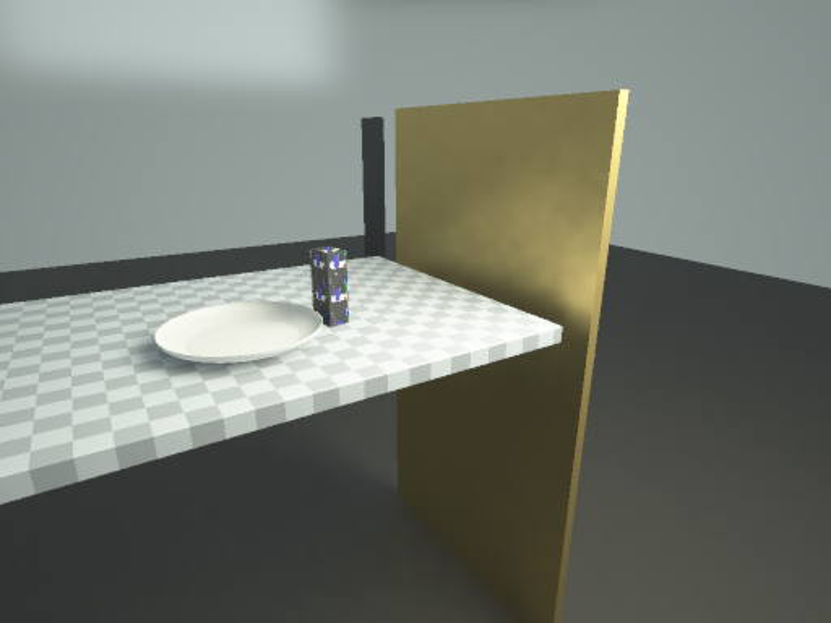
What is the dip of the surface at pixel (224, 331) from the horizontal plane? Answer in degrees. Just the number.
1
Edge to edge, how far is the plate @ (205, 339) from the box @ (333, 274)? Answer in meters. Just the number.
0.010
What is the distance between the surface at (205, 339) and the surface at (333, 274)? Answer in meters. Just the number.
0.211
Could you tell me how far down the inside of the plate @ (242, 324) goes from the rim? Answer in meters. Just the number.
0.021
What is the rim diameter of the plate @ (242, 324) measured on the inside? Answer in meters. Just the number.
0.230
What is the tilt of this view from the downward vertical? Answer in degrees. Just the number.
71
